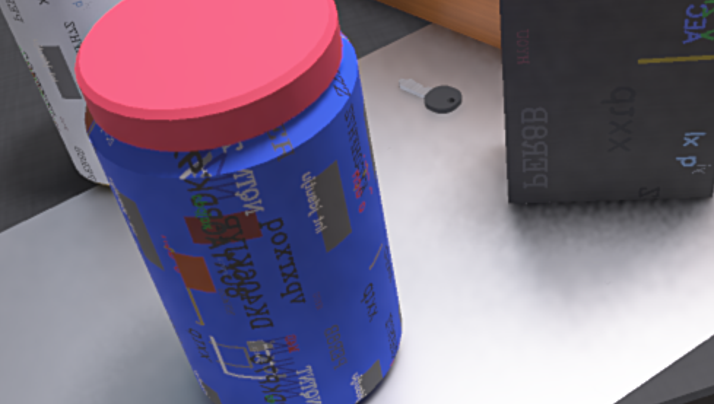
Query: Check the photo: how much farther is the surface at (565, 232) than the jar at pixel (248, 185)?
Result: 138 millimeters
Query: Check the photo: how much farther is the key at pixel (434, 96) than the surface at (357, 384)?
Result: 134 millimeters
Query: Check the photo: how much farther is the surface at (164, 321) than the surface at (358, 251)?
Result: 91 millimeters
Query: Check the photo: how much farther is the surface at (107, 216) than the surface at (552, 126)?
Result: 67 millimeters
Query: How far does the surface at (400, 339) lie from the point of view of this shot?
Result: 354 millimeters
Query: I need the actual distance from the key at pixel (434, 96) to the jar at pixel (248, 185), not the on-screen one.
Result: 229 millimeters
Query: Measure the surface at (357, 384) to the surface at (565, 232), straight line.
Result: 120 millimeters
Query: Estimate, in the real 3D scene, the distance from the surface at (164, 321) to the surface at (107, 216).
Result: 80 millimeters
